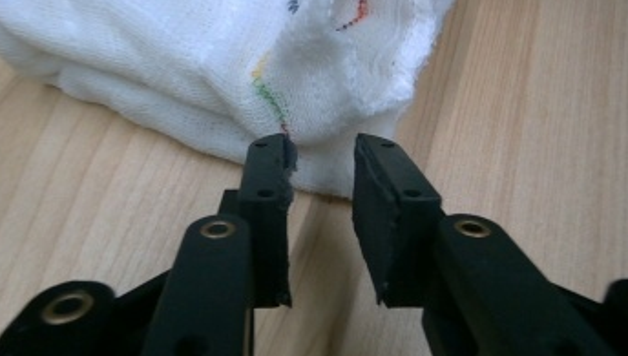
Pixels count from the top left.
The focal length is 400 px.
viewer distance to the cloth at (209,46)	117 millimetres
closer: the spot at (210,251) or the spot at (287,115)	The spot at (210,251)
the spot at (389,101) depth value	101 millimetres
